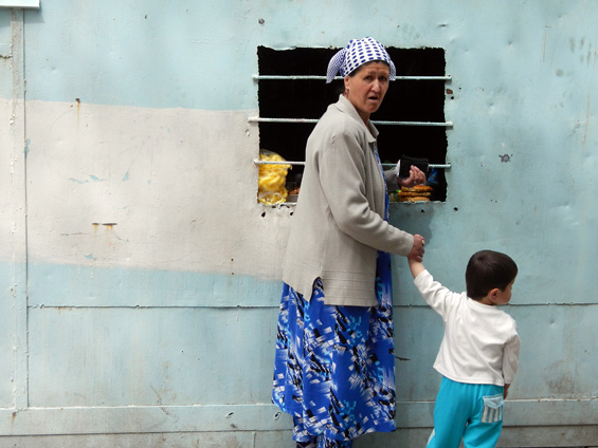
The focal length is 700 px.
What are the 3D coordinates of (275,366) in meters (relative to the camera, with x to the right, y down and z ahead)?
(-0.10, 0.63, 3.09)

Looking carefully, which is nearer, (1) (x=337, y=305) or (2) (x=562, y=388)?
(1) (x=337, y=305)

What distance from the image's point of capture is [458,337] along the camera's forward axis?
9.11ft

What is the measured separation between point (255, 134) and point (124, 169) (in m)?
0.60

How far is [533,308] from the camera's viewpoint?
3.28 m

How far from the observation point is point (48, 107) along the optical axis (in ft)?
9.99

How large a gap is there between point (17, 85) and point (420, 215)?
6.13ft

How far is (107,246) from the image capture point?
10.2ft

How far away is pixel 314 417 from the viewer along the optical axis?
2.87 meters

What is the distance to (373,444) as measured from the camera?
327cm

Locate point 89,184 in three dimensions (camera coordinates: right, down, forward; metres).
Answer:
(-0.93, -0.18, 3.09)

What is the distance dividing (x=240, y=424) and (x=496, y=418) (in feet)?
3.79

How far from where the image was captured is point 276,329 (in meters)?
3.20

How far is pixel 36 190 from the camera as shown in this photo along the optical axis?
307 cm

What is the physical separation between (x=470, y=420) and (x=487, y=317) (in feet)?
1.39

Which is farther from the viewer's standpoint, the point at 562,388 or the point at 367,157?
the point at 562,388

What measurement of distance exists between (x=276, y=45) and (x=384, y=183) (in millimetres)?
798

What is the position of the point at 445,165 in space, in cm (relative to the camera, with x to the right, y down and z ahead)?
(66, -27, 320)

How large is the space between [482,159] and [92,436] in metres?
2.19

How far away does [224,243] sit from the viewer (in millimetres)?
3144
